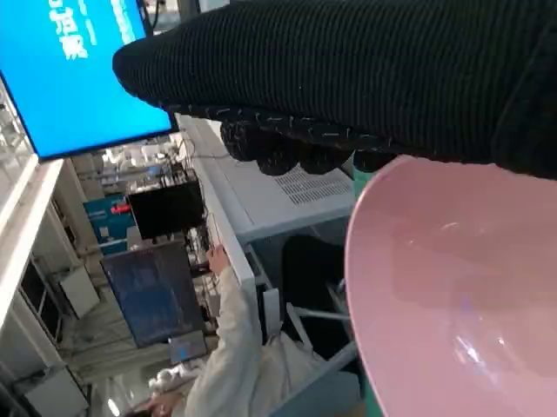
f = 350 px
What's the camera depth reading for the surface at column 473, row 371? Round it. Tell me briefly.
Answer:
16 centimetres or so.
Find the depth of the surface at column 543, row 239. Round it. Tell me briefly.
Answer:
It's 13 centimetres away.
Could you estimate how far the surface at column 407, row 212 is from the camera? Round it. Tell me briefly.
Answer:
Its depth is about 14 centimetres.
i need the depth for the surface at column 492, row 235
Round it. Tell me briefly.
Answer:
I'd estimate 14 centimetres.
Which is nearer to the camera, would you say: the surface at column 406, row 246 or the surface at column 516, row 228? Tell me briefly.
Answer:
The surface at column 516, row 228 is closer.
Determine whether the surface at column 476, row 225 is located at a distance greater than 20 centimetres from the camera. True or false?
Answer:
False.
how far the surface at column 473, row 371 from the surface at column 543, row 239
Round it. Tell me briefly.
Answer:
I'd say 7 centimetres.
